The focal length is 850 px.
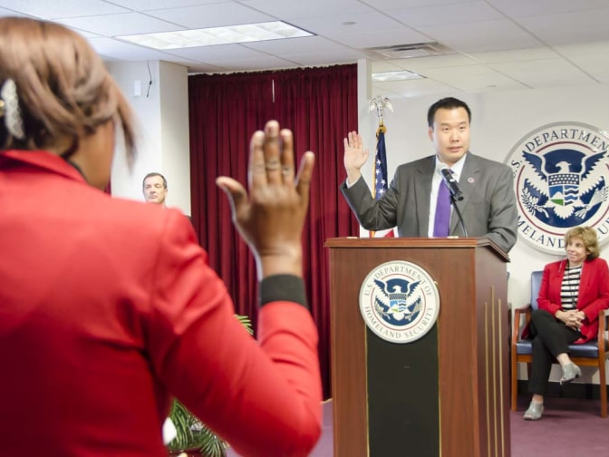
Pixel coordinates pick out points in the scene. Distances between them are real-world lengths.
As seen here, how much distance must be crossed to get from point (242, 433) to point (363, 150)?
10.6 ft

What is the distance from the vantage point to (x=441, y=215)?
3.78 metres

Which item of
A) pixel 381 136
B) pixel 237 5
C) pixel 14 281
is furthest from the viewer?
pixel 381 136

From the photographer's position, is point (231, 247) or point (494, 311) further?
point (231, 247)

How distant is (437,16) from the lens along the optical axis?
18.5ft

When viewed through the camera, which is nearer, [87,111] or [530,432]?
[87,111]

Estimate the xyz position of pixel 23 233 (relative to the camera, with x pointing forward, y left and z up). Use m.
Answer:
(0.75, 0.25, 0.00)

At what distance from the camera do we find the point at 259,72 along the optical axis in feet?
25.3

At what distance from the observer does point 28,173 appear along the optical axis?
0.78m

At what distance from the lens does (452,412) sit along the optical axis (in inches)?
125

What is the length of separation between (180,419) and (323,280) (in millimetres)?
3768

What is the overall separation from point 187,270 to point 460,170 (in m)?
3.30

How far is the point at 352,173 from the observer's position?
12.3ft

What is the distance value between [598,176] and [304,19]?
308 centimetres

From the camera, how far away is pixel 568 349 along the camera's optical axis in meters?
6.47

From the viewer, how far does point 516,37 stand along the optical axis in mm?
6361

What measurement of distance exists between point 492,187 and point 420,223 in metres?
0.36

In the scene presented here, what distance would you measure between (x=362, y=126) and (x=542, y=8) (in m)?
2.14

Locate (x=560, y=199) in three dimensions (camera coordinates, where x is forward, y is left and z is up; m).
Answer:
(7.32, -2.22, 0.26)

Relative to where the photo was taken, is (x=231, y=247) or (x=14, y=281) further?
(x=231, y=247)

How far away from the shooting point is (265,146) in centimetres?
83

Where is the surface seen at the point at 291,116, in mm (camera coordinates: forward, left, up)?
(7631, 118, 1009)

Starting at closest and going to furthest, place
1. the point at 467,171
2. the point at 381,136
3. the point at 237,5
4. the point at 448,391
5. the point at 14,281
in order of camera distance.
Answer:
the point at 14,281 → the point at 448,391 → the point at 467,171 → the point at 237,5 → the point at 381,136
